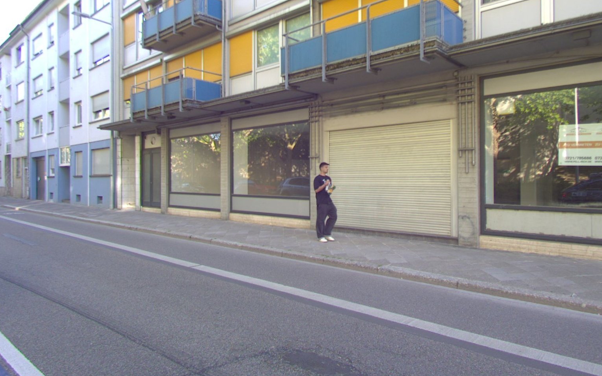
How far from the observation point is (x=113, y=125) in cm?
1670

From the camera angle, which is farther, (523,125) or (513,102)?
(523,125)

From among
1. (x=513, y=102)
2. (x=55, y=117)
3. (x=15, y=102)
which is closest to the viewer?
(x=513, y=102)

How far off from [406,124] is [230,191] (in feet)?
21.5

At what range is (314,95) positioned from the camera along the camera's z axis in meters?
10.3

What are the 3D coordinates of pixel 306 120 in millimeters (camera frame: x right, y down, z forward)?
(156, -1829, 10823)

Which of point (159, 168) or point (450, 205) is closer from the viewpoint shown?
point (450, 205)

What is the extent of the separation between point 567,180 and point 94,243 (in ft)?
62.5

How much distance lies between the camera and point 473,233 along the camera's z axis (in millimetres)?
7859

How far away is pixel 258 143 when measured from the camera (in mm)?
19369

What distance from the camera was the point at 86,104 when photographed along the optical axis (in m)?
21.2

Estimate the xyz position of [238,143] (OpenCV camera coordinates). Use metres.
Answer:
(-2.12, -1.47, 13.33)

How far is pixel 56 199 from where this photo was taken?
976 inches

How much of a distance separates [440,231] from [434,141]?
186cm

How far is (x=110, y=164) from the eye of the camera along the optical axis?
19235 mm

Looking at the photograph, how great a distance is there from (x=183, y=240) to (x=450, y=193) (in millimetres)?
6850

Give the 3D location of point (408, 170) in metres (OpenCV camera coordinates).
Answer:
(2.43, -0.38, 8.86)

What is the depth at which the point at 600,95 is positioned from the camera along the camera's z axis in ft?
24.5

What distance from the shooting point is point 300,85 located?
936cm

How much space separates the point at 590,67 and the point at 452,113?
240 cm

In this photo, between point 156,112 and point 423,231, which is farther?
point 156,112

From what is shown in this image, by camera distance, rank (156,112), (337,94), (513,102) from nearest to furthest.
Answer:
1. (513,102)
2. (337,94)
3. (156,112)

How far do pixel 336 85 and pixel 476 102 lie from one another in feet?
10.7
